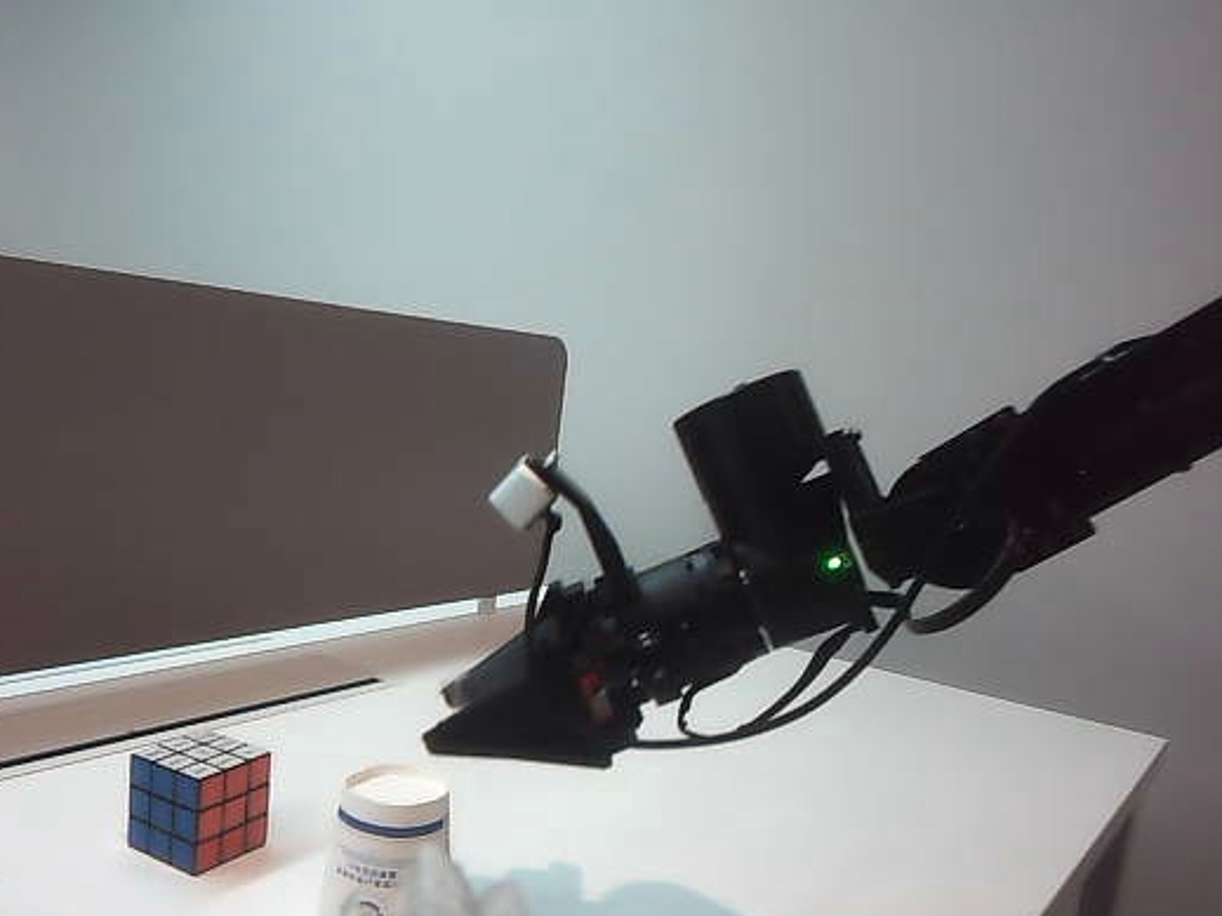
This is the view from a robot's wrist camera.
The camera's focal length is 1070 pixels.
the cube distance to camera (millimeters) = 594
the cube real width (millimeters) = 78
